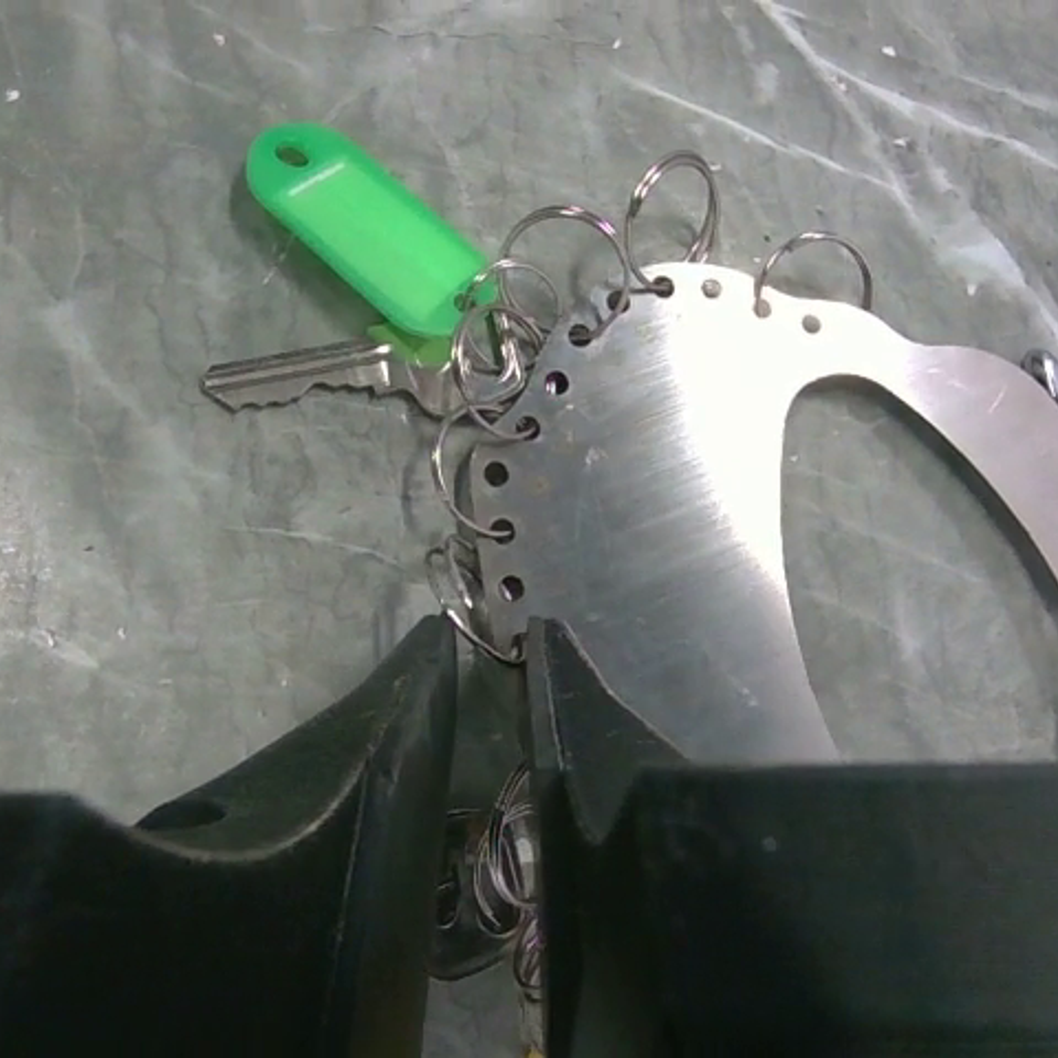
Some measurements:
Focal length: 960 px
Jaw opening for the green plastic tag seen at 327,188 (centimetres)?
1.8 cm.
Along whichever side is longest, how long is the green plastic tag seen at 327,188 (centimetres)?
4.4 cm.
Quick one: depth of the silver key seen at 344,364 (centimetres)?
16.2 cm.
